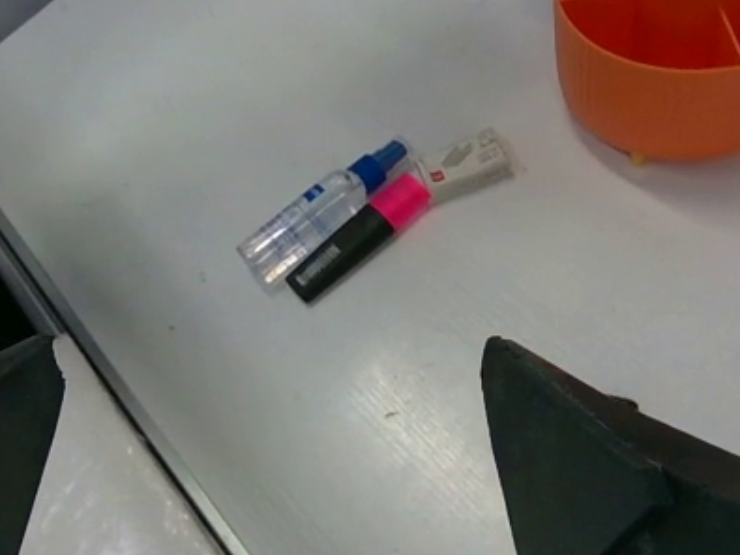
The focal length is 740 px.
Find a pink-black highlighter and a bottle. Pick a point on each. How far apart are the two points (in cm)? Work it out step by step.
Pink-black highlighter: pixel (403, 199), depth ≈ 46.6 cm
Bottle: pixel (283, 242), depth ≈ 46.8 cm
Offset across the image ≈ 8.1 cm
Depth offset = 46.8 − 46.6 = 0.2 cm
Total distance = √(offset across the image² + depth offset²) = √(8.1² + 0.2²) = 8.1 cm
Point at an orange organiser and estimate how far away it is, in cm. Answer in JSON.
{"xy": [637, 68], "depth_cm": 36.3}
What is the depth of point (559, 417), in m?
0.104
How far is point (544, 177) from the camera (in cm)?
45.7
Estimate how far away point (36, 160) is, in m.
0.616
